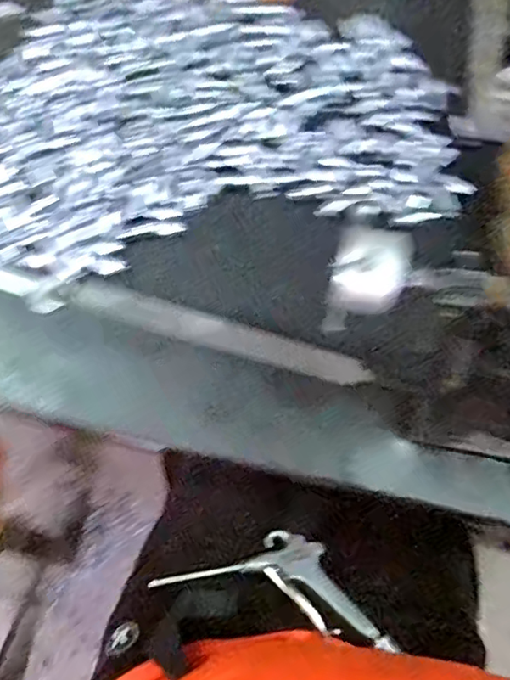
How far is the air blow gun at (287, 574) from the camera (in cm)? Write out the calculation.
Edge pixels: (147, 584), (401, 651)
Actual span ≈ 24.7 cm
Span in the image = √((401 - 147)² + (651 - 584)²) = 263 px
Focal length ≈ 590 px
Distance = focal length · actual span / span in the image = 590 · 24.7 / 263 = 55.4 cm
